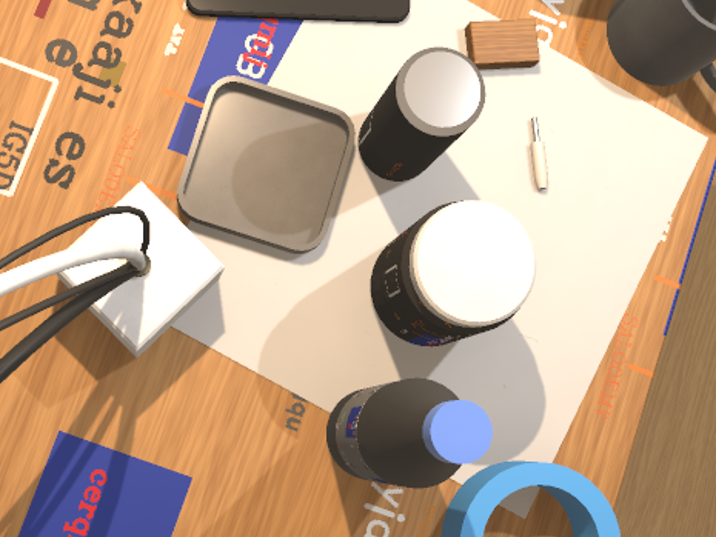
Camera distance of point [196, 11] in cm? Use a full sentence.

Point [196, 11] lies at roughly 81.1cm from the camera.

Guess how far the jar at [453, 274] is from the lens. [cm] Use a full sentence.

In camera coordinates, the jar at [453, 274] has a depth of 69.5cm.

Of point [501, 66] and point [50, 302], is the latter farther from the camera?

No

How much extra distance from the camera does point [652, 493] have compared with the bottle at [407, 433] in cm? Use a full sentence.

The front-to-back separation from the bottle at [407, 433] back to point [652, 493] is 104.3cm.

